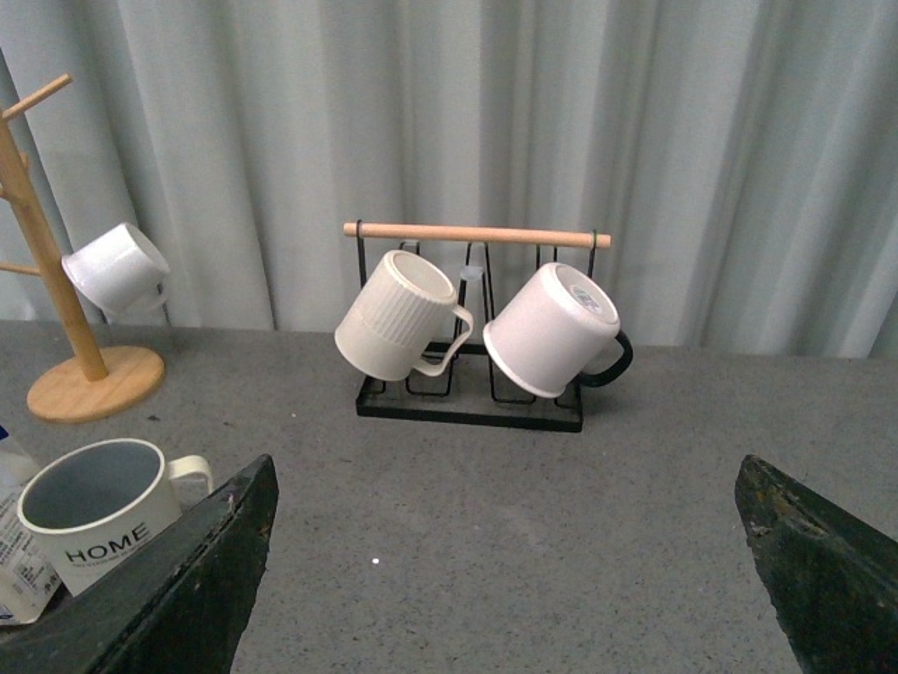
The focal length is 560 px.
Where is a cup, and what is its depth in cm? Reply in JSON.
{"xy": [397, 315], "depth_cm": 47.8}
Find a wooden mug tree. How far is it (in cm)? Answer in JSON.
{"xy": [98, 382], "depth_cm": 59.7}
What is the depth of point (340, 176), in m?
0.595
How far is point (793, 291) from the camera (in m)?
0.633
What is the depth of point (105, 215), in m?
0.636
